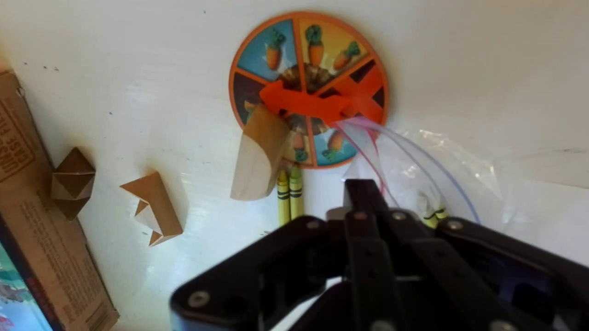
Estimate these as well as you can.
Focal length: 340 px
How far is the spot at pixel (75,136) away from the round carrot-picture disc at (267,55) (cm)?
17.7 cm
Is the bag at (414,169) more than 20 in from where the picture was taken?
no
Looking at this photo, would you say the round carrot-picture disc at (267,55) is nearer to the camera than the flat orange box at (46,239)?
yes
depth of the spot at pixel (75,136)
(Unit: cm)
Roughly 26.4 cm.
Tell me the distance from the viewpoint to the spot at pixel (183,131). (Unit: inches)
Close to 9.3 in.
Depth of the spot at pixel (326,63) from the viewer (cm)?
18.3 cm from the camera.
